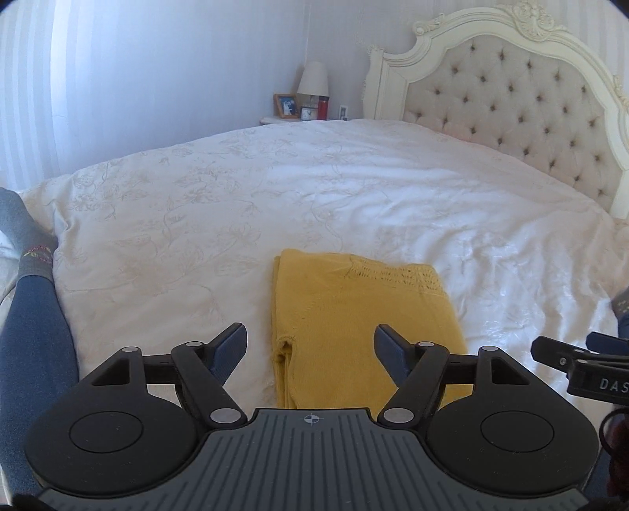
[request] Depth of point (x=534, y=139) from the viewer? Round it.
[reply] about 105 centimetres
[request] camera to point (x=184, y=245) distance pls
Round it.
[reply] about 35 centimetres
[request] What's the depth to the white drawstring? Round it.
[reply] not found
